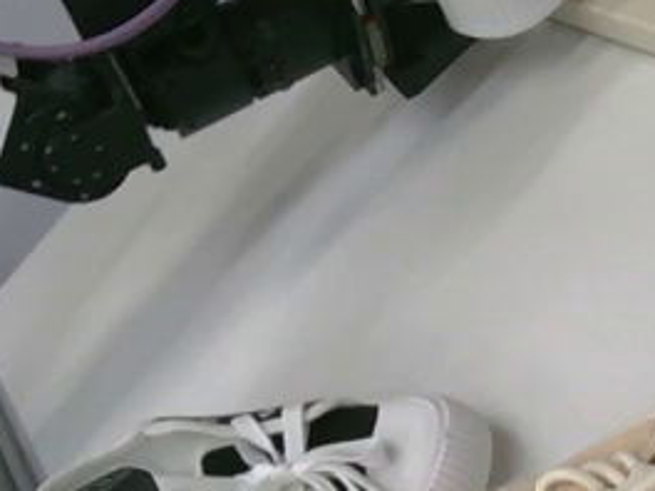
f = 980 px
The surface at x=174, y=224 has a depth from the camera of 775 mm.
The direct distance between the surface at x=601, y=33 and the surface at x=174, y=224 works out to 364 mm.
Of the surface at x=363, y=164 and the surface at x=527, y=400, the camera is farther from the surface at x=363, y=164.
From the viewpoint of this photo, the surface at x=50, y=179 is 544 mm away.
The depth of the surface at x=601, y=33 is 559 mm.
The distance from the camera to the surface at x=561, y=11 is 582 mm.
In this image, the depth of the surface at x=619, y=169 is roughly 503 mm.
